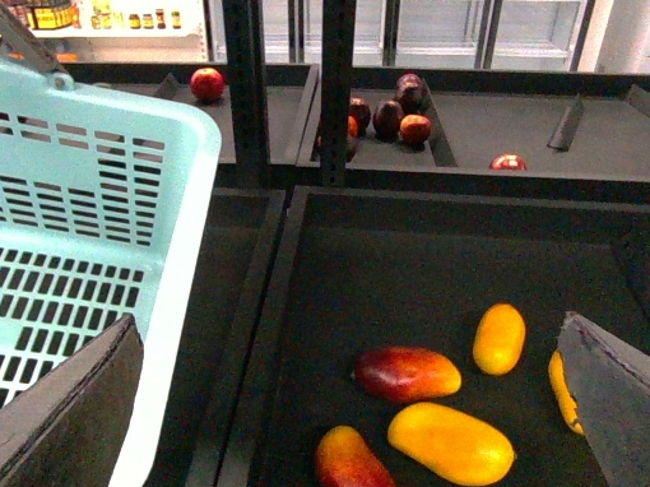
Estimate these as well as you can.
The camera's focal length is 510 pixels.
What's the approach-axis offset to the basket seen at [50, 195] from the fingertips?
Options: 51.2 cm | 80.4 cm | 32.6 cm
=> 32.6 cm
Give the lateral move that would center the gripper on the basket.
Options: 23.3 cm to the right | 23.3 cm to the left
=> 23.3 cm to the left
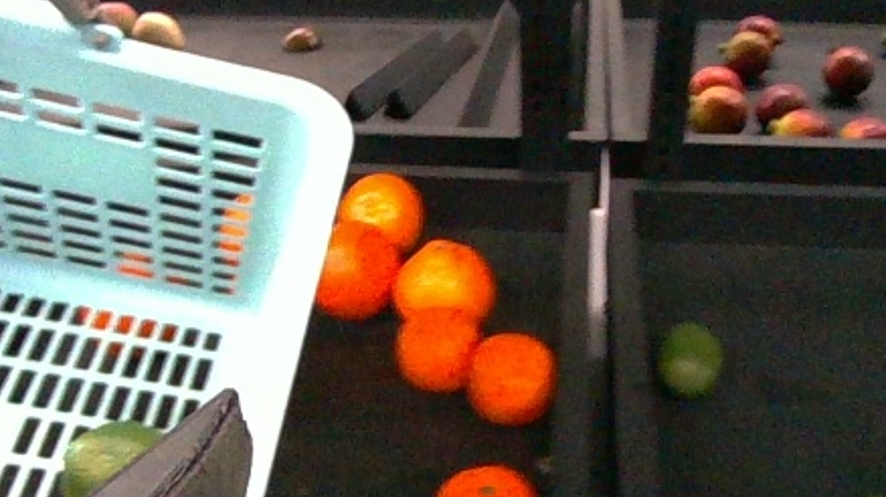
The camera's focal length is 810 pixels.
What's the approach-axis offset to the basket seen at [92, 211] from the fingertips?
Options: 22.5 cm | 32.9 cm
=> 32.9 cm
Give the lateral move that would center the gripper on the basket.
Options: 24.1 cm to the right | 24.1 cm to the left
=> 24.1 cm to the left
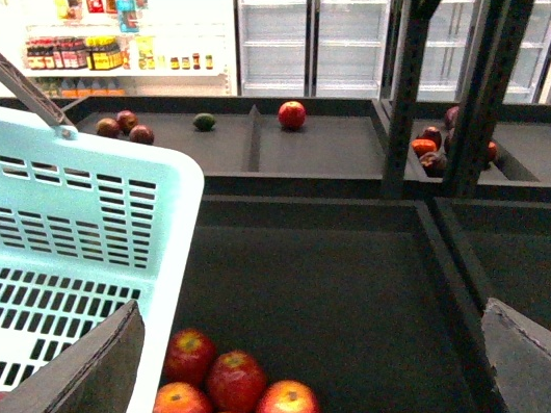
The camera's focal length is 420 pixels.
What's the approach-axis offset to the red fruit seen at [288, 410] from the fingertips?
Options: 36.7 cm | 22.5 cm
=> 22.5 cm
